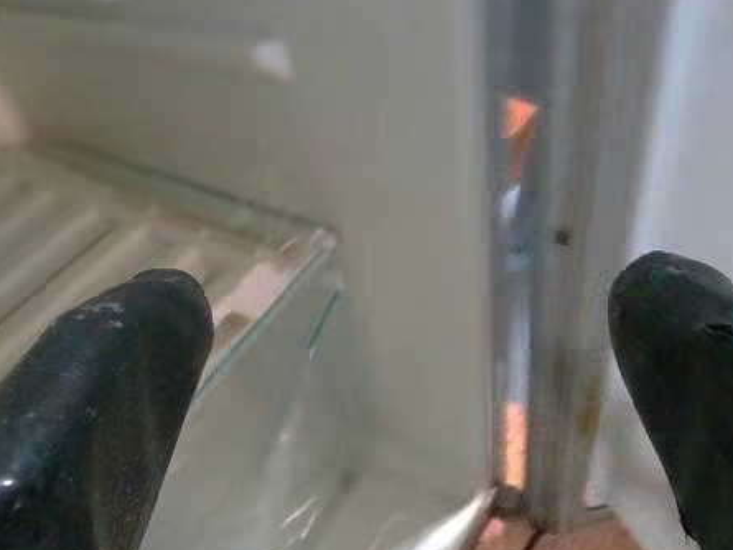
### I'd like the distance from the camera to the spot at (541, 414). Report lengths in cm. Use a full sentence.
The distance from the camera to the spot at (541, 414) is 38.5 cm.

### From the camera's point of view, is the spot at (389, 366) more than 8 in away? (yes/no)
yes

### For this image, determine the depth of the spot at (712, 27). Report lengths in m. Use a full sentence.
The spot at (712, 27) appears at a camera distance of 0.196 m.

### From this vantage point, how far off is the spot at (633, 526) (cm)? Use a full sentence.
The z-distance from the camera to the spot at (633, 526) is 40.0 cm.

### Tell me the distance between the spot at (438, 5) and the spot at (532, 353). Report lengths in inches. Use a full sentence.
The distance from the spot at (438, 5) to the spot at (532, 353) is 7.3 in.

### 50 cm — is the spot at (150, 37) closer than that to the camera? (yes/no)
yes

